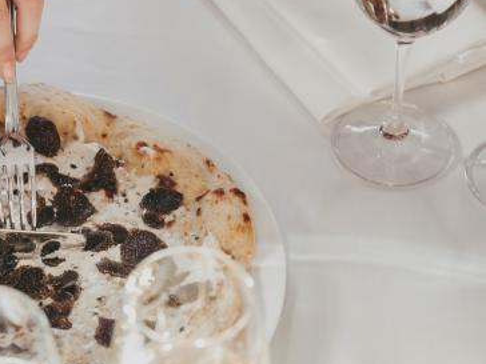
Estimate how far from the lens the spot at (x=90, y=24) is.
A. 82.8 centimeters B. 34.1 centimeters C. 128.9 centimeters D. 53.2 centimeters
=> C.
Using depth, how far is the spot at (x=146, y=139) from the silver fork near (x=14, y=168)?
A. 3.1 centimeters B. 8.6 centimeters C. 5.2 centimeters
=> B.
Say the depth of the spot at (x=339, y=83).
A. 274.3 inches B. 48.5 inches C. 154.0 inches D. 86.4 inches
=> B.
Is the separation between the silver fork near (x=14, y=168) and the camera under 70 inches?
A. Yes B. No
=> A.
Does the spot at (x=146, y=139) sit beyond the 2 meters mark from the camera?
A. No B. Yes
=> A.
